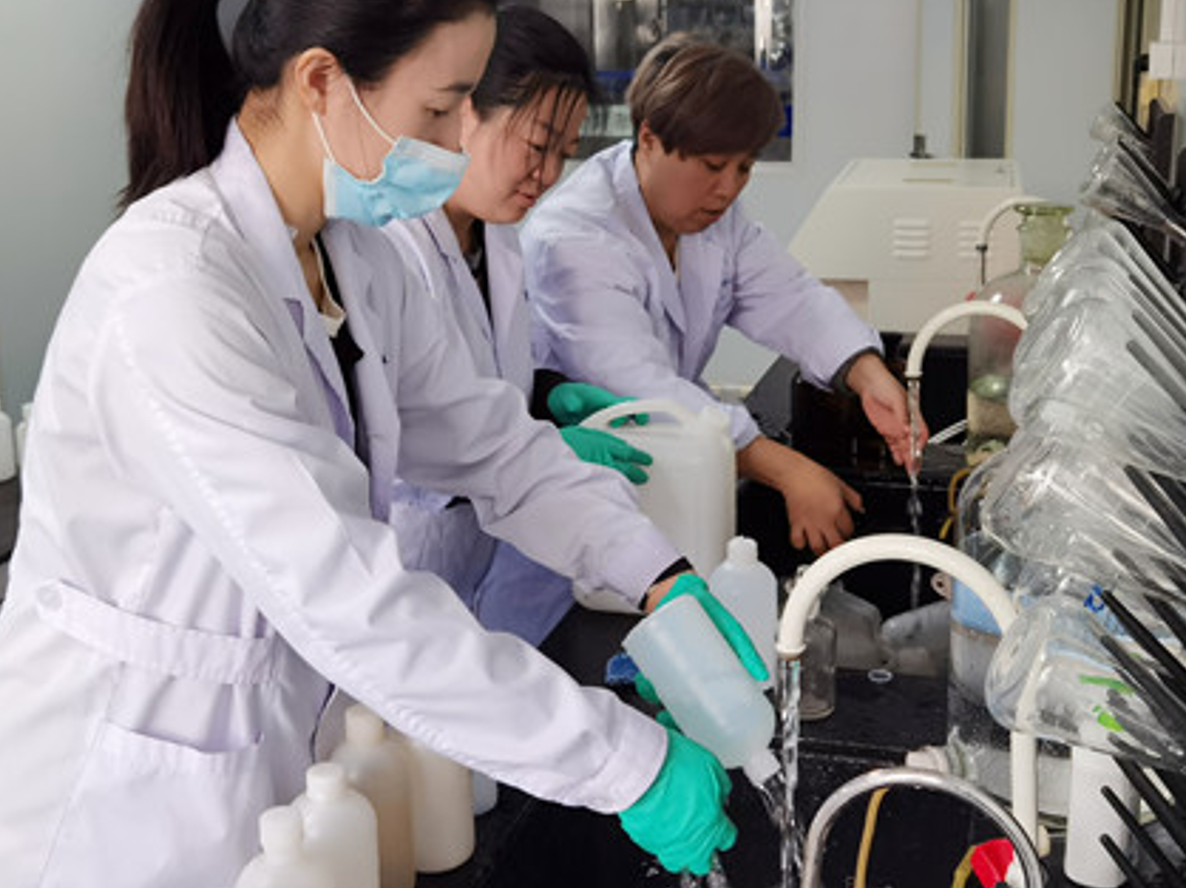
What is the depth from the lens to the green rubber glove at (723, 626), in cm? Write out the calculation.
Edges: (666, 592), (770, 676)
Real span parallel to the image plane ≈ 11.3 cm
Span in pixels = √((770 − 666)² + (676 − 592)²) = 134 px
Focal length ≈ 1450 px
Distance = focal length × real span ÷ span in pixels = 1450 × 11.3 ÷ 134 = 122.3 cm
